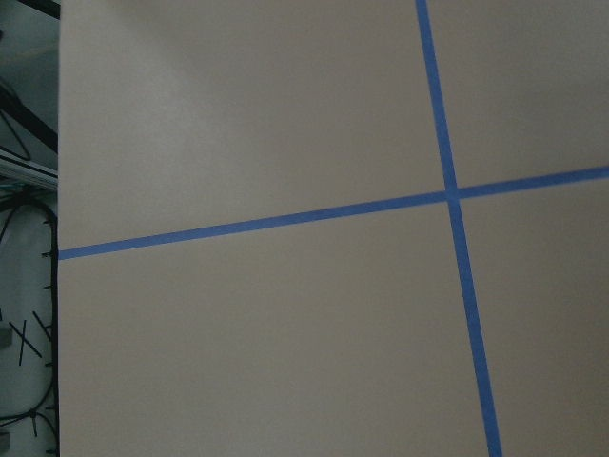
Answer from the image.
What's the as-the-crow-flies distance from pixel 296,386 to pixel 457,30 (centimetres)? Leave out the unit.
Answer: 35.3
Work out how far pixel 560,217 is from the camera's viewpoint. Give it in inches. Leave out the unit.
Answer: 14.1
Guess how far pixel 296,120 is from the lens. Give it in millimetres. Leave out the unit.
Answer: 429
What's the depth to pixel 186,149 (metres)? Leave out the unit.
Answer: 0.454
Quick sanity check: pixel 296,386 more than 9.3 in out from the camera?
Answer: yes
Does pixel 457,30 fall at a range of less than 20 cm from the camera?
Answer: no
